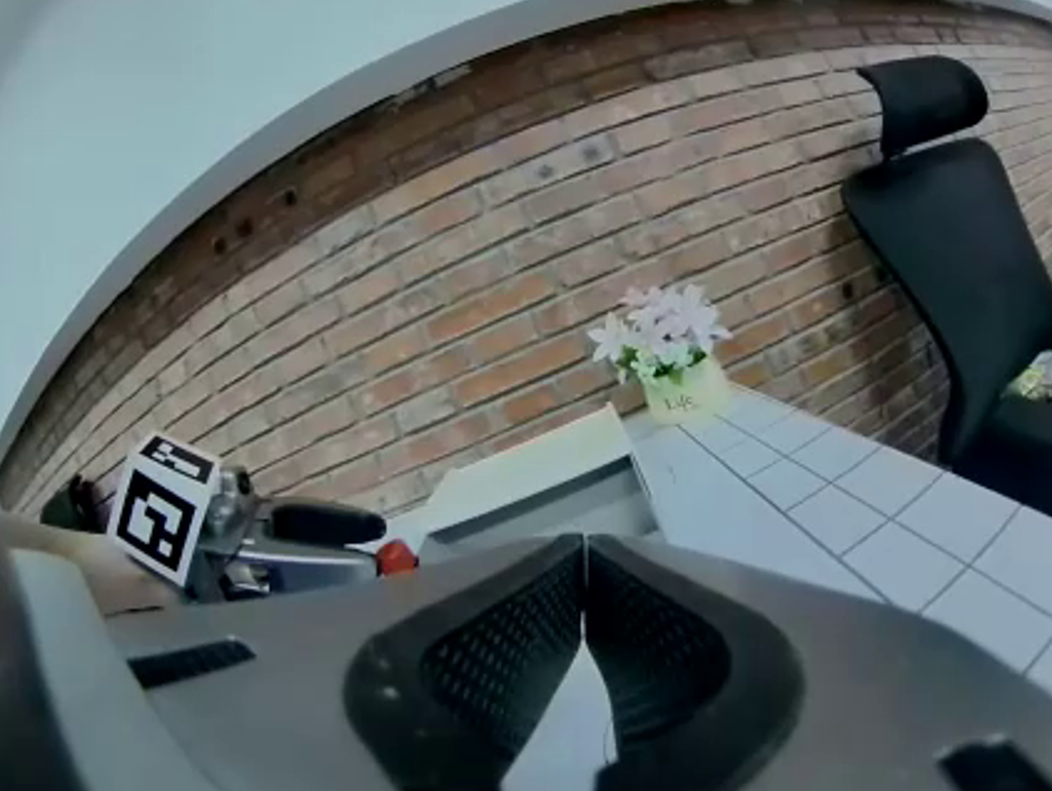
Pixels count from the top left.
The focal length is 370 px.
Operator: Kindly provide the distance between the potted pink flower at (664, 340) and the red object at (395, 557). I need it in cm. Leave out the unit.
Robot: 37.2
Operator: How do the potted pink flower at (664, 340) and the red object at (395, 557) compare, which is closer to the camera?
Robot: red object
